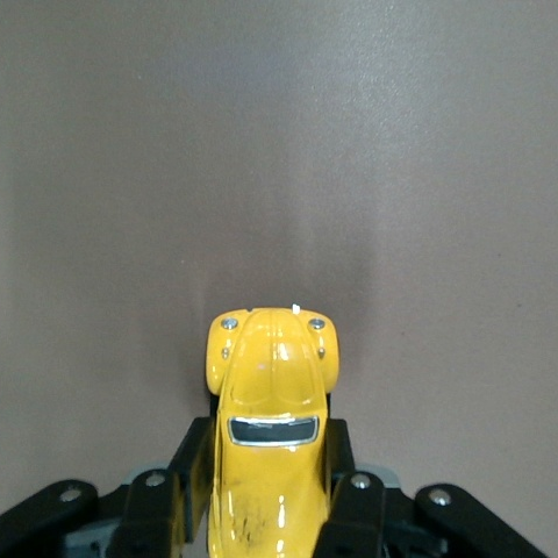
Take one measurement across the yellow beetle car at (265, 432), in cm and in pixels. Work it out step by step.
Physical size ≈ 3.4 cm
Edge pixels: (215, 432), (324, 432)
Apparent size = 324 - 215 = 109 px
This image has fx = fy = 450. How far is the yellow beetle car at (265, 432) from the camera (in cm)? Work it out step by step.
Distance = focal length * physical size / apparent size = 450 * 3.4 / 109 = 14.0 cm
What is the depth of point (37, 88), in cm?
16.7
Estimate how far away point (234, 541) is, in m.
0.133
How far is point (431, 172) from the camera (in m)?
0.173
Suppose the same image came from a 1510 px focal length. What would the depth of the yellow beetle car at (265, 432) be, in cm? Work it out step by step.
Distance = focal length * physical size / apparent size = 1510 * 3.4 / 109 = 47.1 cm
